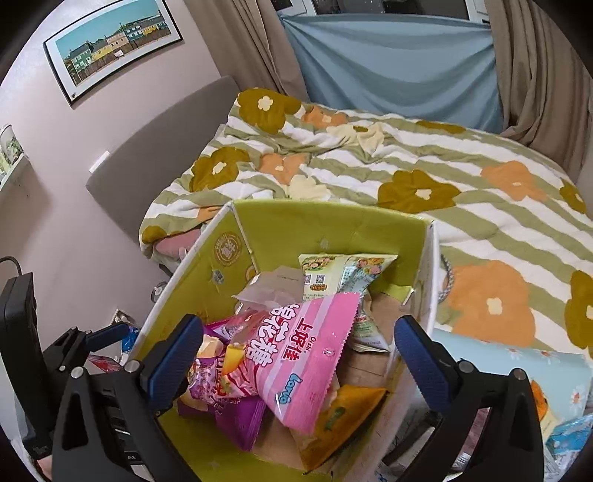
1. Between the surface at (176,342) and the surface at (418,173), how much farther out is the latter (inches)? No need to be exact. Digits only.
21
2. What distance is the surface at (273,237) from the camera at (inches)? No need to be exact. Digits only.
11
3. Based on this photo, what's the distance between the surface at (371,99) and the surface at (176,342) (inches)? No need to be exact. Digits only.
57
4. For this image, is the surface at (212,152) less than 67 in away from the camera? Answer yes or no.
Yes
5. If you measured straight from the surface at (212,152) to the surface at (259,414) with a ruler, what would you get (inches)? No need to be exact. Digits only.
40
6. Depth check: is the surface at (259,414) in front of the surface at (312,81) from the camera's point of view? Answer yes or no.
Yes
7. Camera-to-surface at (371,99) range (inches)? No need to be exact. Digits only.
42
